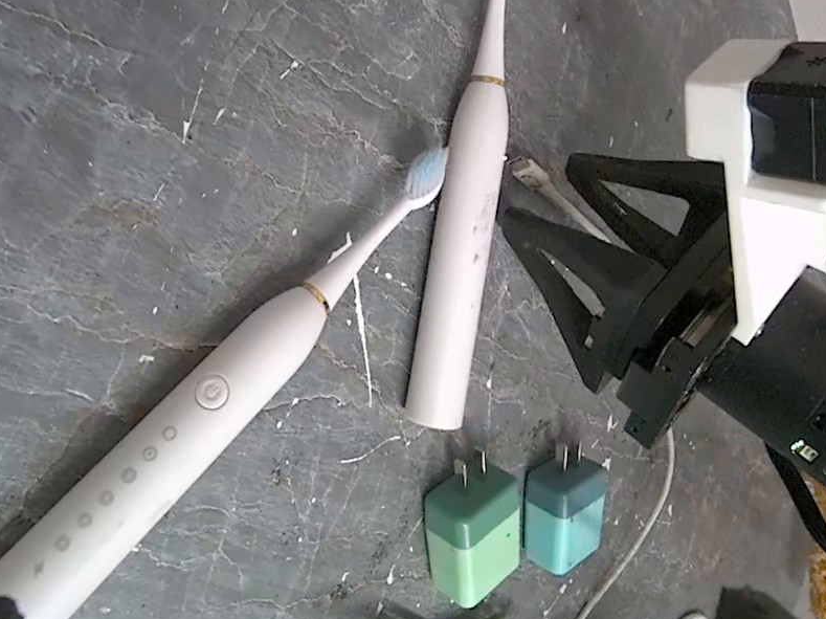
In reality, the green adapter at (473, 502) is 4 centimeters wide.
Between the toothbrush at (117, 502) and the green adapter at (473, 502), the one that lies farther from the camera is the green adapter.
